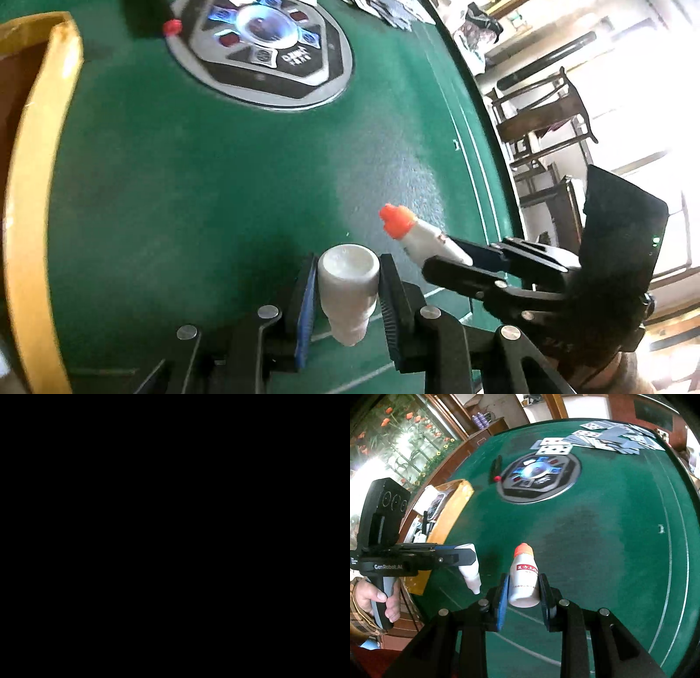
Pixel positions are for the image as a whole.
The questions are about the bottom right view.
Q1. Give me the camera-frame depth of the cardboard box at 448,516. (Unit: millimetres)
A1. Approximately 275mm

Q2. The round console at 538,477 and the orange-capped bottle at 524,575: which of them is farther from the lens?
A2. The round console

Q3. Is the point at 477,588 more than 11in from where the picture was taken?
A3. No

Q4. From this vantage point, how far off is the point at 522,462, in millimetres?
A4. Approximately 296mm

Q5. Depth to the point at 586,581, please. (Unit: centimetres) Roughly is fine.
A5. Approximately 14cm

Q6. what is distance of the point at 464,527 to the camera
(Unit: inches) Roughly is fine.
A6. Approximately 11in

